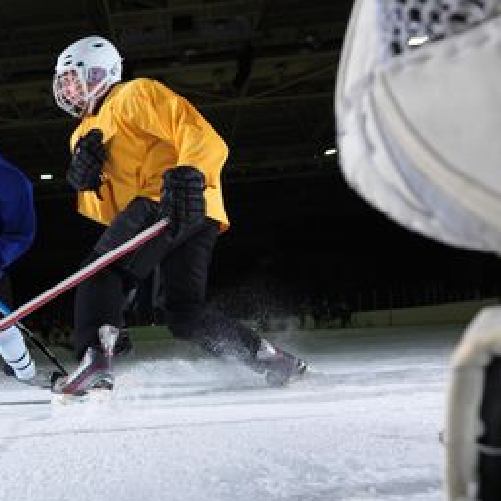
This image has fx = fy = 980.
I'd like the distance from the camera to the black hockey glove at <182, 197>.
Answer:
about 3.26 meters
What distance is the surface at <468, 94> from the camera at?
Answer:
about 1.55 meters
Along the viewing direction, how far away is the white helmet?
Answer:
about 3.44 meters
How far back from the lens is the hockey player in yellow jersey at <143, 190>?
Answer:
about 3.50 meters
